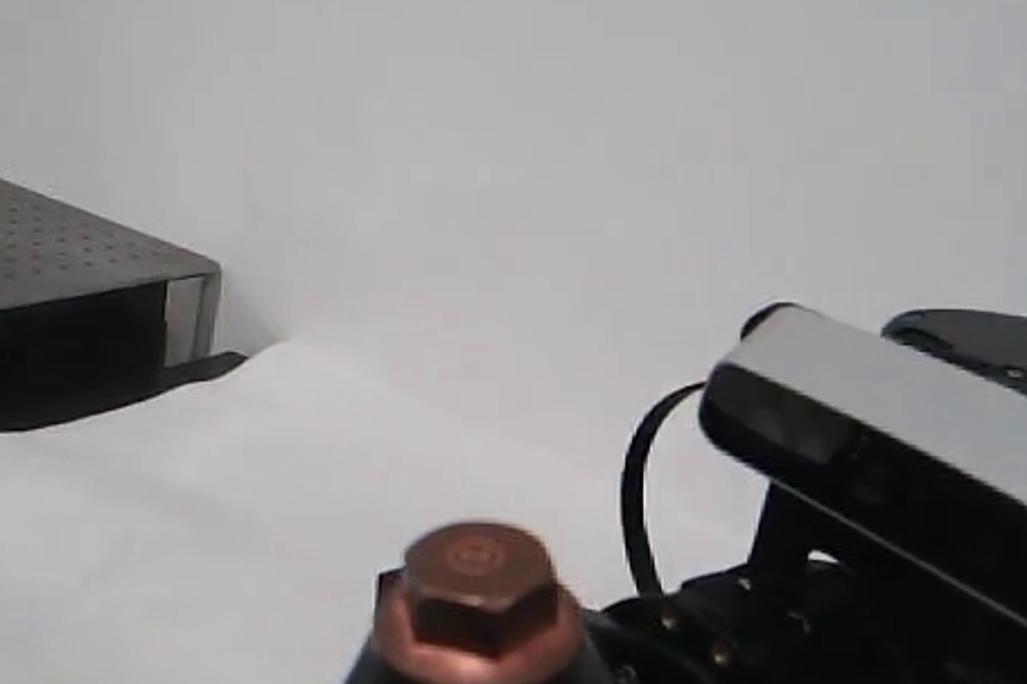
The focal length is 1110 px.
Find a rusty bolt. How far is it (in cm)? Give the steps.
Position in the image: (477, 617)
Endpoints: (378, 608), (576, 608)
Size in the image = 576 - 378 = 198 px
Physical size: about 1.9 cm
Depth = focal length * physical size / size in the image = 1110 * 1.9 / 198 = 10.7 cm
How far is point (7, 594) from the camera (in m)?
0.518
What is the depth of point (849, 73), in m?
0.672
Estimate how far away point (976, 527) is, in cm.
17.1
